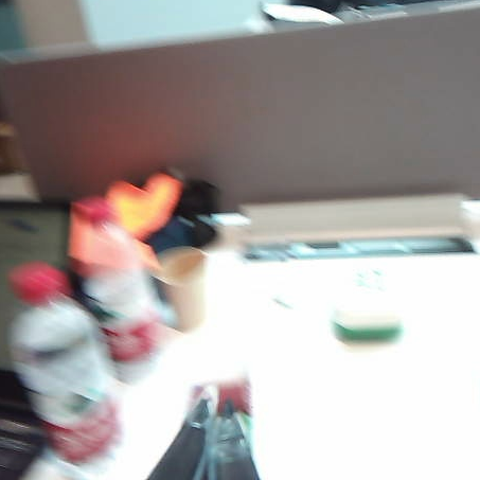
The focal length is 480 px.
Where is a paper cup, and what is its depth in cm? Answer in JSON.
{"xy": [181, 272], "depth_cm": 64.7}
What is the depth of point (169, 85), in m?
0.78
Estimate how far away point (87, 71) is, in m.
0.79
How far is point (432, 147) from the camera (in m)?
0.78
